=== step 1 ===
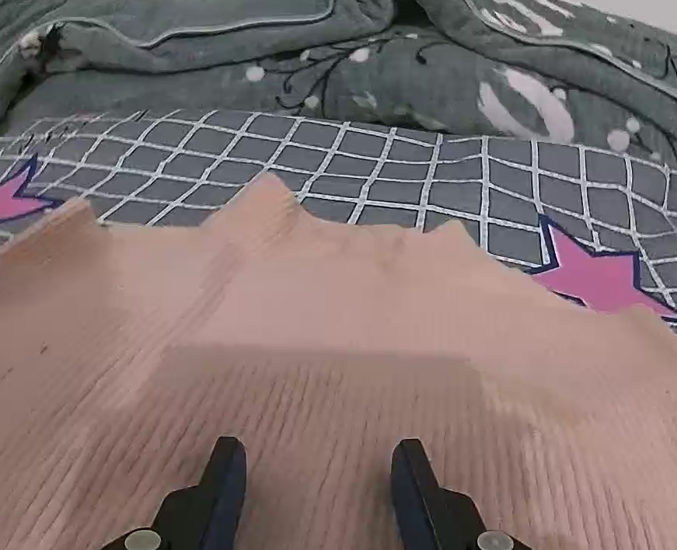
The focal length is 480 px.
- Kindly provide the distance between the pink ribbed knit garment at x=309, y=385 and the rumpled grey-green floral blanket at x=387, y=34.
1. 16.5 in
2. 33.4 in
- 1
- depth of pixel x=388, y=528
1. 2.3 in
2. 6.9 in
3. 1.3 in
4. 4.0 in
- 4
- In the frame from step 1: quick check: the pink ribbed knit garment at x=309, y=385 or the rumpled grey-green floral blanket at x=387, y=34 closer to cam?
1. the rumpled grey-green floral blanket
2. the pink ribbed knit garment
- 2
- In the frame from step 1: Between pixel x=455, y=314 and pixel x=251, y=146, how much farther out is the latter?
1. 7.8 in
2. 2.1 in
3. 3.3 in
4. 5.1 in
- 1
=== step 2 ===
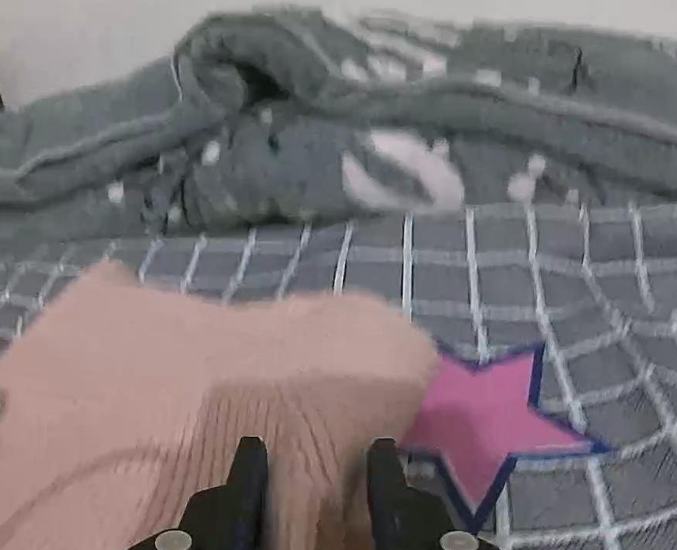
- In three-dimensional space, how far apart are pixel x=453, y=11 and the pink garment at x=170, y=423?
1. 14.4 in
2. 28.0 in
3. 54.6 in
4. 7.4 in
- 2
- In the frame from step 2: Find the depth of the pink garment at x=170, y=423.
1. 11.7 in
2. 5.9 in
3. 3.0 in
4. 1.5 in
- 2
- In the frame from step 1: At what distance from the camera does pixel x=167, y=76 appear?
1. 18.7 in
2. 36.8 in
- 1
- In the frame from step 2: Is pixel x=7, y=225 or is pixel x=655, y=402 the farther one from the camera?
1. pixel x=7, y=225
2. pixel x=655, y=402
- 1
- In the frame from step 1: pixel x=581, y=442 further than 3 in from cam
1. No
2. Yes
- 2
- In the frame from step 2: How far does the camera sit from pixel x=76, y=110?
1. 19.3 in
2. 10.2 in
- 1
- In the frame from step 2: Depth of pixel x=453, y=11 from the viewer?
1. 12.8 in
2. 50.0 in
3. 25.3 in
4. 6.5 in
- 3
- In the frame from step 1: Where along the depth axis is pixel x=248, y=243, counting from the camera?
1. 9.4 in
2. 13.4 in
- 1
